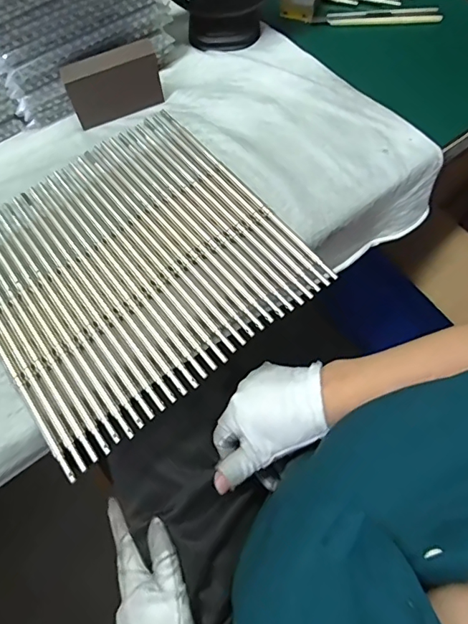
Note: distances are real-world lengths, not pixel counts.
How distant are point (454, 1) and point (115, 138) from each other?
16.71 inches

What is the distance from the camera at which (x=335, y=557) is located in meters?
0.256

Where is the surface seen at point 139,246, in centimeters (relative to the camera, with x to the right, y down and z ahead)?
(-8.7, -6.1, 42.1)

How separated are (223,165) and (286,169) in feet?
0.205

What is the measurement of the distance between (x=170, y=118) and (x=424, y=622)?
454 mm

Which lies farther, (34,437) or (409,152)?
(409,152)

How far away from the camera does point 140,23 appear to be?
45.3 cm

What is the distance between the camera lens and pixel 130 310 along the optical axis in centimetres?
39.7

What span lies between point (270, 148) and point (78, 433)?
318 mm

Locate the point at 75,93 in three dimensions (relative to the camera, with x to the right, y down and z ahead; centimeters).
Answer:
(-16.3, -22.4, 44.2)

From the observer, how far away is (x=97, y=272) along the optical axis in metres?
0.412

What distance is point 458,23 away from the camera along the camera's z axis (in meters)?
0.522

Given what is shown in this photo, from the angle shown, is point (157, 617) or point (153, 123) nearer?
point (157, 617)

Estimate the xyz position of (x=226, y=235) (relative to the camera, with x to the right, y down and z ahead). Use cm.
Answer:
(-0.8, -7.1, 42.3)

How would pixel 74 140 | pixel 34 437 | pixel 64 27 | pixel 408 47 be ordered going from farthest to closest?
pixel 408 47
pixel 74 140
pixel 64 27
pixel 34 437

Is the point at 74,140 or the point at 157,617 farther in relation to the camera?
the point at 74,140

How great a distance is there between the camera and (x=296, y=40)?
52.7cm

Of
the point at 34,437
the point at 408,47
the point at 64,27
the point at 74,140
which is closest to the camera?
the point at 34,437

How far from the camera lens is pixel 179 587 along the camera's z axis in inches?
15.75

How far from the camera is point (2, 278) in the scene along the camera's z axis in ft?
1.353

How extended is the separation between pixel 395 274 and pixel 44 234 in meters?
0.440

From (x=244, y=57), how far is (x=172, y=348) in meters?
0.349

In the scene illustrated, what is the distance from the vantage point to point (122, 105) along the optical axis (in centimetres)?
47.6
